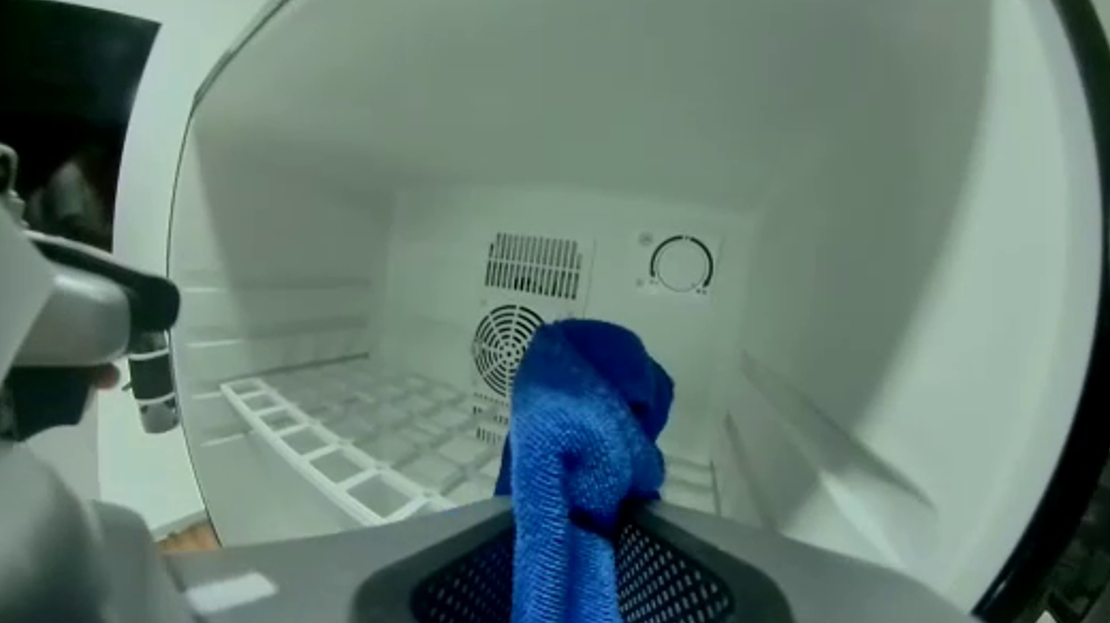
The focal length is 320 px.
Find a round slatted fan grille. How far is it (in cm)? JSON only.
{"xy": [502, 336], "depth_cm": 26.9}
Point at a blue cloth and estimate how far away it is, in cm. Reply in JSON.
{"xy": [588, 400], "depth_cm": 9.1}
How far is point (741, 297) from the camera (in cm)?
21.2
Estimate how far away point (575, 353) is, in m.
0.101
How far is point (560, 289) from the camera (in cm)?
25.8
